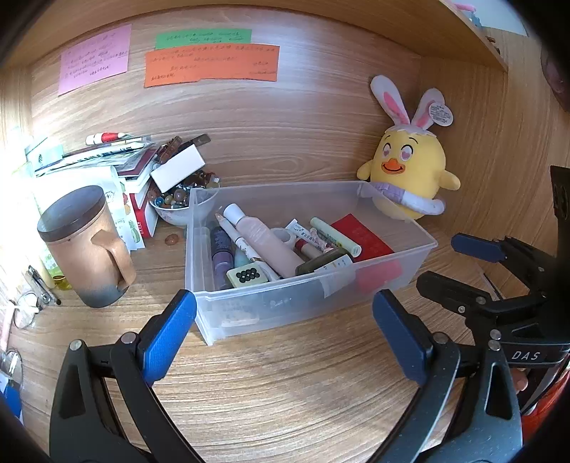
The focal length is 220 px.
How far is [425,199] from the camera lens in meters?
0.293

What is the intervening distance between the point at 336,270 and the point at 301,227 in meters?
0.146

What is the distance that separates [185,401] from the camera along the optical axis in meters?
0.124

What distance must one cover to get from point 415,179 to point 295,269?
24.9cm

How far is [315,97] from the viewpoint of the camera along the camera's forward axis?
323 mm

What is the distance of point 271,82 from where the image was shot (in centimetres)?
28.9

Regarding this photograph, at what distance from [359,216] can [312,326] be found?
0.208 m

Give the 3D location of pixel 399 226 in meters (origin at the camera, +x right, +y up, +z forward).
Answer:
(0.152, 0.005, 0.264)

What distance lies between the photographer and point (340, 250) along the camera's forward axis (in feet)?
0.705

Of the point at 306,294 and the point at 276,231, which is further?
the point at 276,231

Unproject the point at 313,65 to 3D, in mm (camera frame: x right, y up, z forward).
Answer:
(47, 274, 286)

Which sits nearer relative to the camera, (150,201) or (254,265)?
(254,265)

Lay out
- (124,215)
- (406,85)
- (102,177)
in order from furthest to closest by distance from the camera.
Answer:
(406,85), (124,215), (102,177)

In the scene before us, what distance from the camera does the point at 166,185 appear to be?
0.258 metres

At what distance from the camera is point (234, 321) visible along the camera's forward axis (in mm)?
164

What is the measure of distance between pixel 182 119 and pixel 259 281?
0.270 m

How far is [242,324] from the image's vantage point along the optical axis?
0.559 ft
